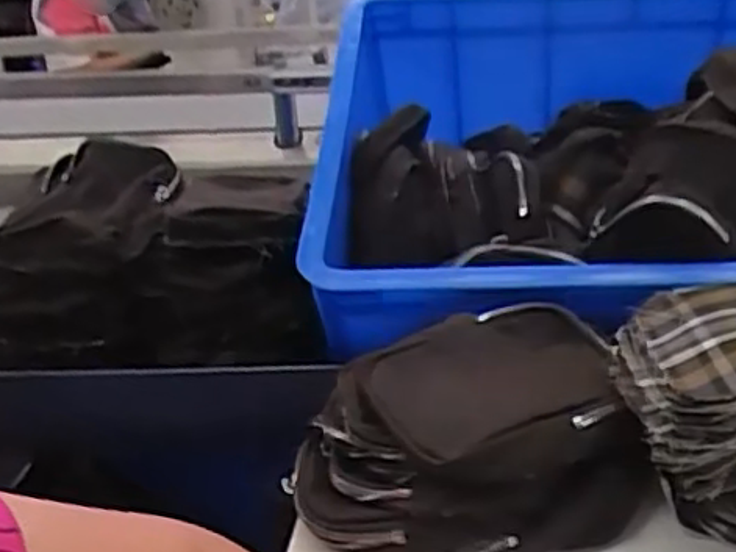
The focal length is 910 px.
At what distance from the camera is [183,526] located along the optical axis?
355mm

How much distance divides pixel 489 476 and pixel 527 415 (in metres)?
0.040

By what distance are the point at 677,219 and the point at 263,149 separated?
558mm

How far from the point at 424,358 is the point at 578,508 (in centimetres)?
13.6

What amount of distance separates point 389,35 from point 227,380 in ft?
1.378

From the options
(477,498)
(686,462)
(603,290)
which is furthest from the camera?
(603,290)

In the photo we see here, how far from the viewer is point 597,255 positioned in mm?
615

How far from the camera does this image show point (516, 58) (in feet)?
2.939

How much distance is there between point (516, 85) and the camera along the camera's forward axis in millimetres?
929

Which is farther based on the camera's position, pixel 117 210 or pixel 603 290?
pixel 117 210

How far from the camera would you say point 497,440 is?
1.466 ft

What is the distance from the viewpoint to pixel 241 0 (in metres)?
2.038

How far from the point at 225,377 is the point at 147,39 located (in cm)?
112.3

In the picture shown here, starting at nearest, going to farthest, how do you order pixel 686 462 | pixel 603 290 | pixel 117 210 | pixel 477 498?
pixel 686 462 < pixel 477 498 < pixel 603 290 < pixel 117 210

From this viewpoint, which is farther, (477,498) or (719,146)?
(719,146)

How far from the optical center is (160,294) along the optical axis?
699 millimetres

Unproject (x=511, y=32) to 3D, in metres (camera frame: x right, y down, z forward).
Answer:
(0.137, -0.232, 0.867)

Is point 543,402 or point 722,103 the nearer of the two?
point 543,402

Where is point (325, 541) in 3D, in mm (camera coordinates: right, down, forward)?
(-21, 136, 467)

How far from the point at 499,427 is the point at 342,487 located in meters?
0.091

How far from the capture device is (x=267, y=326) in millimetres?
679

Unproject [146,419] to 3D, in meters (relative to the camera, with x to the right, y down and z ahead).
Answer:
(-0.167, 0.110, 0.715)

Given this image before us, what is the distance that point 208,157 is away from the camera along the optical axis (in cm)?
106.7
